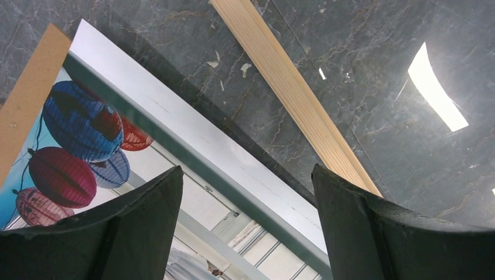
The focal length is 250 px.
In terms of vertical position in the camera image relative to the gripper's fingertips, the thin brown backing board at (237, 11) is further up.
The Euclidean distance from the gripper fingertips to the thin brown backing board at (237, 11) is 0.11m.
